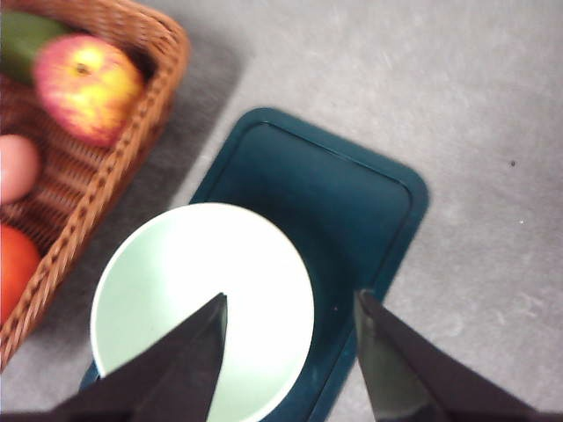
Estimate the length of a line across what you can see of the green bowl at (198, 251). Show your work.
Physical span ≈ 13.2 cm
Edge pixels: (107, 264), (308, 349)
Span in the image = √((308 - 107)² + (349 - 264)²) = 218 px
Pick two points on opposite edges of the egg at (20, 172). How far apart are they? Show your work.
Physical span ≈ 4.8 cm
Edge pixels: (20, 135), (20, 199)
Span in the image = 199 - 135 = 64 px
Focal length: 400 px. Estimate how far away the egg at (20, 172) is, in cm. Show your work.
Distance from the camera = focal length × physical span / span in the image = 400 × 4.8 / 64 = 30.0 cm
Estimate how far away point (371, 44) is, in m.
0.326
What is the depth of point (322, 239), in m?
0.291
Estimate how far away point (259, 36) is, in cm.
34.1
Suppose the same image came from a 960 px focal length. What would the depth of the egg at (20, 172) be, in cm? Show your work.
Distance from the camera = focal length × physical span / span in the image = 960 × 4.8 / 64 = 72.0 cm
